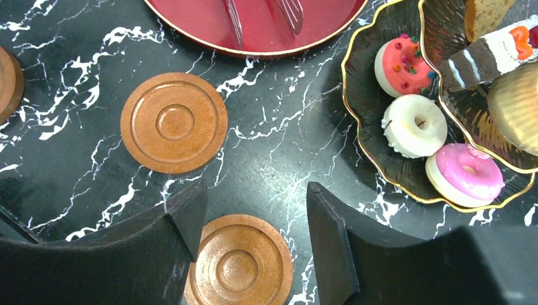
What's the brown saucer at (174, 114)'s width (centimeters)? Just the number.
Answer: 11
